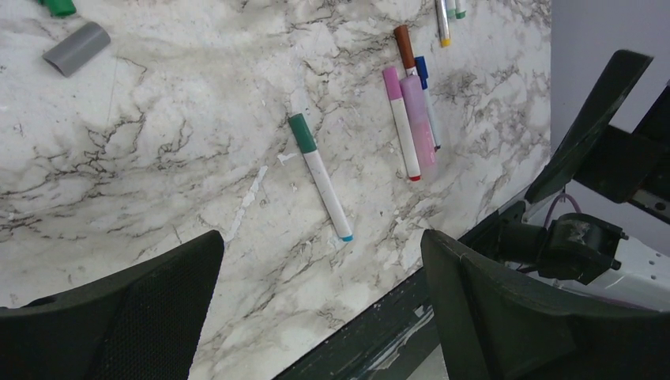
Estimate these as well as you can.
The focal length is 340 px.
If the robot picked up the white marker at 296,120, it would carry it to the blue-capped marker at 419,59 by moving it to the right in the frame.
In this shot, the vertical image direction of the white marker at 296,120 with respect to the blue-capped marker at 419,59 is down.
